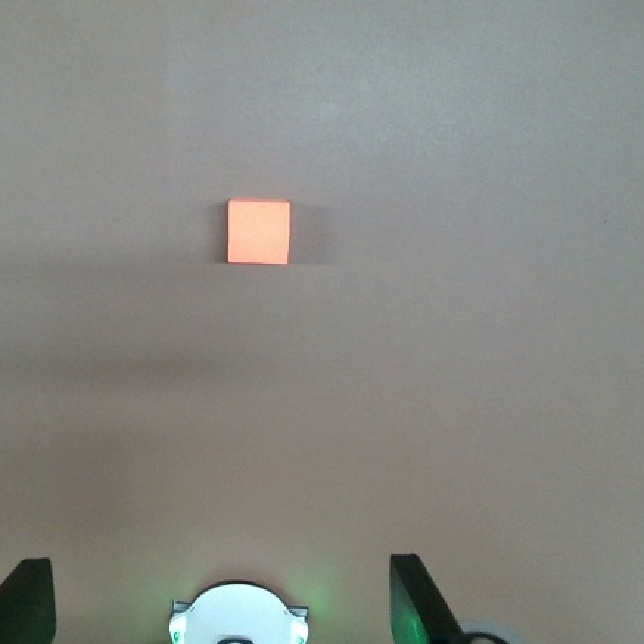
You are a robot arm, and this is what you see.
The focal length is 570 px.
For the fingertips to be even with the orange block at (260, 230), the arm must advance 16.8 inches.
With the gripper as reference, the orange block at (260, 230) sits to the right.
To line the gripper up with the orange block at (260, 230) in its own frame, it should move 0.6 inches right and 5.4 inches up.
